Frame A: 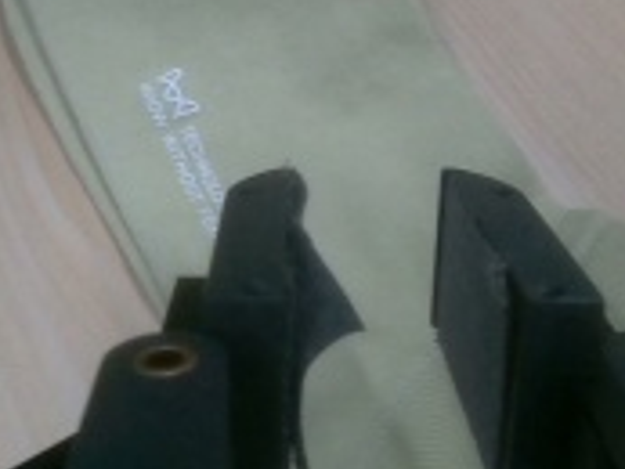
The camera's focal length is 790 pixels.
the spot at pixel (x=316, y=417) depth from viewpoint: 5.8 inches
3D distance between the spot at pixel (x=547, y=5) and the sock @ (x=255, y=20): 2.8 inches
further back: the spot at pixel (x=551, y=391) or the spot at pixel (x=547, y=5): The spot at pixel (x=547, y=5)
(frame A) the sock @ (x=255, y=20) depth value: 7.4 inches
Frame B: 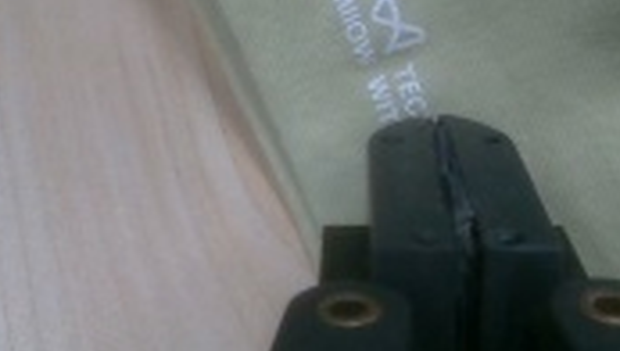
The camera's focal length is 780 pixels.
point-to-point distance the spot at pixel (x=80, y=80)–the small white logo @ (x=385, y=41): 2.2 inches
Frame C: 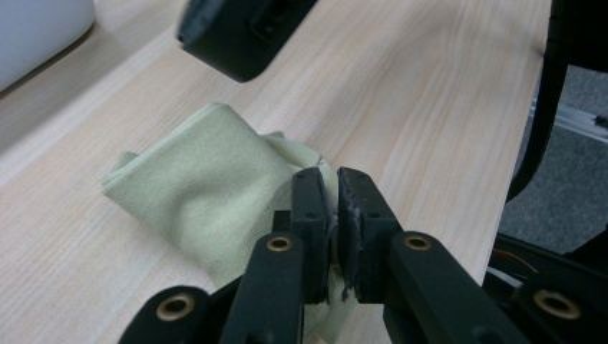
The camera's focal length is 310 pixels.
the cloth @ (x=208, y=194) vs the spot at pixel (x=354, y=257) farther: The cloth @ (x=208, y=194)
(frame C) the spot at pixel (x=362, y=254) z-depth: 2.9 inches
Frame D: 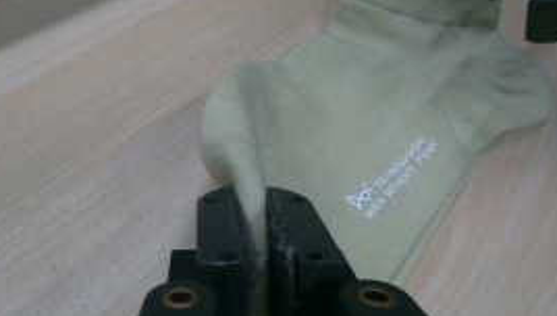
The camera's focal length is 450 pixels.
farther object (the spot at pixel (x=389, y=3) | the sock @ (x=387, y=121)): The spot at pixel (x=389, y=3)
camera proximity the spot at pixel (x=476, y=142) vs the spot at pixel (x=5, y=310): The spot at pixel (x=5, y=310)
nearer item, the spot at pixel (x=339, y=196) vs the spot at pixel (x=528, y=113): The spot at pixel (x=339, y=196)
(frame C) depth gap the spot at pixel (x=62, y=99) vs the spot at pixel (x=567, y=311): 4.2 inches
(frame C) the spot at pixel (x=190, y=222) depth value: 3.7 inches
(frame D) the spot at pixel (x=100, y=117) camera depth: 5.9 inches
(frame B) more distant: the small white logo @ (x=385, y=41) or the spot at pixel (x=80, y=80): The spot at pixel (x=80, y=80)
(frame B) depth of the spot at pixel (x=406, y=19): 4.1 inches
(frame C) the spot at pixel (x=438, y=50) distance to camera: 7.2 inches
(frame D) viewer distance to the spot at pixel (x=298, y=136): 6.6 inches
